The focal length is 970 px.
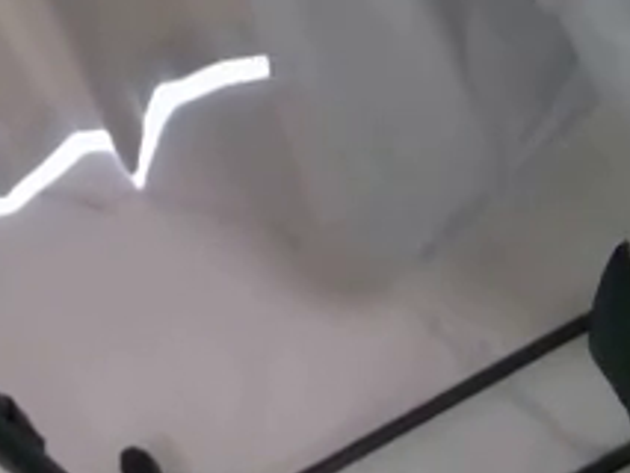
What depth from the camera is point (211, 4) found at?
128.4 cm

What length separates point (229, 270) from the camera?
3.947 ft

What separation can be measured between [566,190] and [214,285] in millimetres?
431

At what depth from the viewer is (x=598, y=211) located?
1186mm

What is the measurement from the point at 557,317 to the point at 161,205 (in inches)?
20.02

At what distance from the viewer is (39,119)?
1.263 metres

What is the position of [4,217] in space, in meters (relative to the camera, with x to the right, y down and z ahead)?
(-0.429, -0.028, 1.295)

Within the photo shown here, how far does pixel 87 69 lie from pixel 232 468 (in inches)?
20.93

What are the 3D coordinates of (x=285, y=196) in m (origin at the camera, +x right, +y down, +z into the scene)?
(-0.041, -0.049, 1.251)

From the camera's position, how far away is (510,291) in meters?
1.142

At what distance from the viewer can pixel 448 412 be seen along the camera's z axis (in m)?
1.067

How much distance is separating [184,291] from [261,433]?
0.216 meters

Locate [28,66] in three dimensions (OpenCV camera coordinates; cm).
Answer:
(-36.0, -21.5, 118.9)

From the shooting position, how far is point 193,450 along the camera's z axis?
108.1cm

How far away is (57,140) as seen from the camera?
129.1 centimetres

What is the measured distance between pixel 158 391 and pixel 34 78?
433 mm

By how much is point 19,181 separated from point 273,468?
55.1cm

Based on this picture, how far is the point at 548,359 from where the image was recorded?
1.086 m
